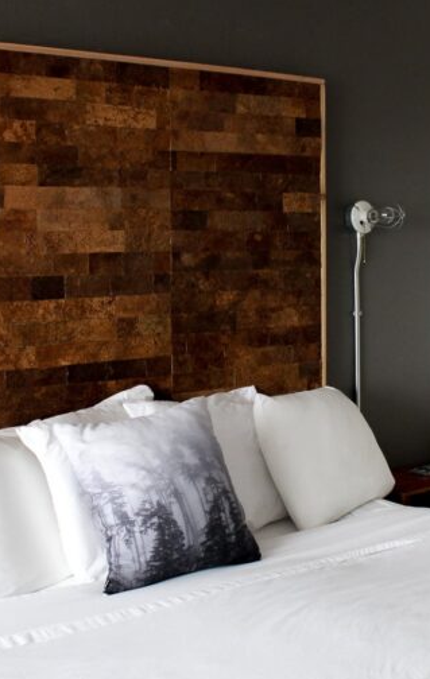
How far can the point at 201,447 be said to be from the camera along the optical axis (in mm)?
3153

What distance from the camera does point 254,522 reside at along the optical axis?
3547 mm

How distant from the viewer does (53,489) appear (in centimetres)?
312

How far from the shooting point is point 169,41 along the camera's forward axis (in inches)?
151

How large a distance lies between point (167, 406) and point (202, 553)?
2.08ft

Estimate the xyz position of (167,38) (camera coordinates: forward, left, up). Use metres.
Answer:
(3.83, 0.15, 0.98)

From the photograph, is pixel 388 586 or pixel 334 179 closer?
pixel 388 586

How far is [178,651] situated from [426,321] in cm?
252

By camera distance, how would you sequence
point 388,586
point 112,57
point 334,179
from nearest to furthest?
point 388,586, point 112,57, point 334,179

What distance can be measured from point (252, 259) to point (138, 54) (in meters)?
0.80

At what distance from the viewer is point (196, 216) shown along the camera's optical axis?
3885 mm

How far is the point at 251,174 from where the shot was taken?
404cm

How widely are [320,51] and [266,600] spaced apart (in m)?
2.24

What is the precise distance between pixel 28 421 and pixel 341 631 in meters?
1.30

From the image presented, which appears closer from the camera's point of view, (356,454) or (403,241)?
(356,454)

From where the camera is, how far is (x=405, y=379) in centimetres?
465

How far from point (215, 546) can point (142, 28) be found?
1704 millimetres

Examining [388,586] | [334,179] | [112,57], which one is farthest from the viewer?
[334,179]

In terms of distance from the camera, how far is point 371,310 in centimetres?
451

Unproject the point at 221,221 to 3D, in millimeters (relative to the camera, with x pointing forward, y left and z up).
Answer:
(3957, -23, 398)

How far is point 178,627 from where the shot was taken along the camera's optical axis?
2654 millimetres

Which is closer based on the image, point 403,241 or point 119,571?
point 119,571

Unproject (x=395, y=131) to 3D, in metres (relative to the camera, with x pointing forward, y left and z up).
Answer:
(4.56, -0.70, 0.81)
